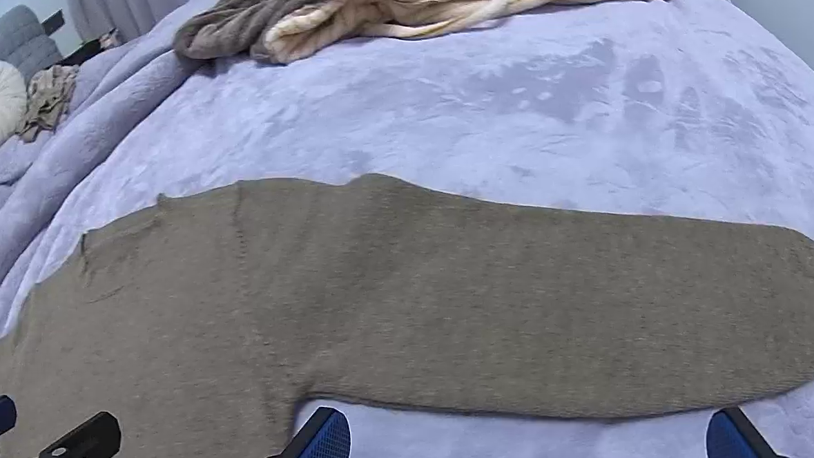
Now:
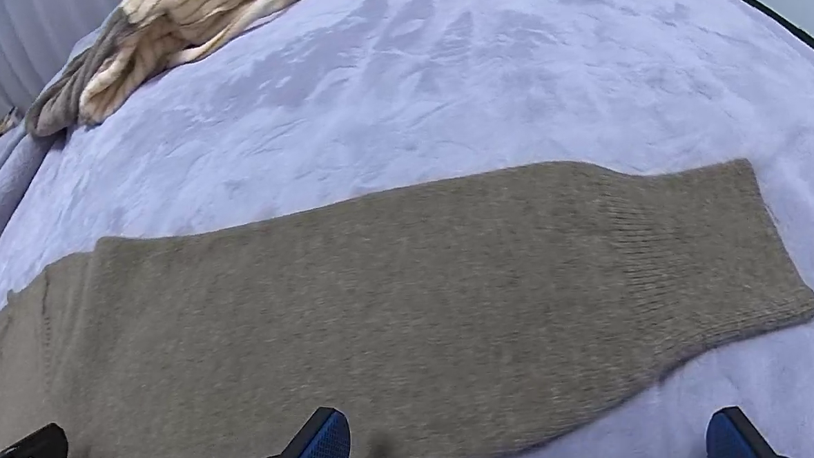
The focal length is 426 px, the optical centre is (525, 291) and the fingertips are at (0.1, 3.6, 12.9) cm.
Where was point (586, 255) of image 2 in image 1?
[807, 288]
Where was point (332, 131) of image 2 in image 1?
[611, 156]
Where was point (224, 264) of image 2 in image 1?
[535, 235]
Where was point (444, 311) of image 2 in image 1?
[732, 306]
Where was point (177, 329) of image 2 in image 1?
[487, 277]
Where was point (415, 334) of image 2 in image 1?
[717, 316]
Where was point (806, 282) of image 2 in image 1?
out of view
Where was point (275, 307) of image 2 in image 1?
[597, 279]
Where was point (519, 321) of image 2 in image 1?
[777, 319]
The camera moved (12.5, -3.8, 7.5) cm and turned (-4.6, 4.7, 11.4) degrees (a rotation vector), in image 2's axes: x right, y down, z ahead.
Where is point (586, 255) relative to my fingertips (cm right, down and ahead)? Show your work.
Match in image 1: (807, 288)
Lens distortion: too large to triangulate
Depth by eye ~ 15.9 cm
Right of the camera = (x - centre x) * depth / focal length = (586 - 525) * 15.9 / 426 = 2.3 cm
Down from the camera = (y - centre y) * depth / focal length = (255 - 291) * 15.9 / 426 = -1.3 cm
From the fingertips = (right, down, depth) - fingertips = (2.3, -1.3, 15.9) - (0.1, 3.6, 12.9) = (2.2, -4.9, 3.0) cm
Between the fingers? no
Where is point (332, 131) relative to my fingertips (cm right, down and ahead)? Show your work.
Match in image 1: (611, 156)
Lens distortion: too large to triangulate
Depth by eye ~ 20.8 cm
Right of the camera ~ -10.8 cm
Down from the camera ~ -8.9 cm
From the fingertips = (right, down, depth) - fingertips = (-10.8, -8.9, 20.8) - (0.1, 3.6, 12.9) = (-10.9, -12.5, 7.9) cm
Between the fingers? no
